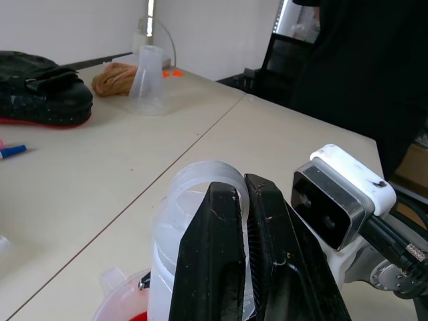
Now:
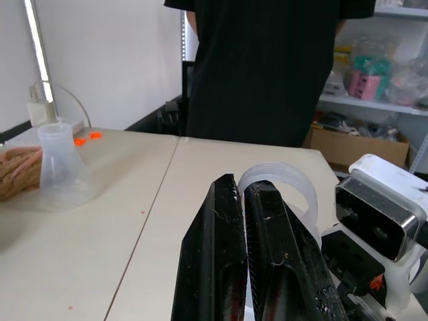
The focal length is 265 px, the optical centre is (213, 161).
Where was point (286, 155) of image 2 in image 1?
[340, 136]
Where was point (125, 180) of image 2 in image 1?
[190, 110]
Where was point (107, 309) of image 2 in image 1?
[154, 179]
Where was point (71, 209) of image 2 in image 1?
[146, 116]
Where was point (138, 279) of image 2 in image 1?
[179, 171]
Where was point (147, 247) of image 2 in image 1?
[193, 155]
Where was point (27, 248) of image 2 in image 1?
[112, 129]
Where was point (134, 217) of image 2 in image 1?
[189, 135]
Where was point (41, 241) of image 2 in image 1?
[122, 128]
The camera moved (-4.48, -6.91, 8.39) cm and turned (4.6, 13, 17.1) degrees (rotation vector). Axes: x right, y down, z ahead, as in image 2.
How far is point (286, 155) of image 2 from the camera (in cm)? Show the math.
Match in image 1: (340, 136)
Lens distortion: small
Without the rotation = (340, 136) rotated by (-4.6, -13, -17.1) degrees = (264, 133)
Shift in x = 264 - 286 = -22 px
Pixels from centre = 264 - 213 = 51 px
Depth = (focal length * move right - pixels from centre * move ahead) / shift = (265 * (-4.48) - 51 * 8.39) / (-22) = (-1187.2 - 427.89) / (-22) = -1615.09 / (-22) = 73.4 cm
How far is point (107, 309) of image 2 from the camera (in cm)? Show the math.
Match in image 1: (154, 179)
Lens distortion: small
Without the rotation = (154, 179) rotated by (-4.6, -13, -17.1) degrees = (98, 230)
Shift in y = 230 - 309 = -79 px
Pixels from centre = 230 - 161 = 69 px
Depth = (focal length * move down - pixels from centre * move ahead) / shift = (265 * (-6.91) - 69 * 8.39) / (-79) = (-1831.15 - 578.91) / (-79) = -2410.06 / (-79) = 30.5 cm
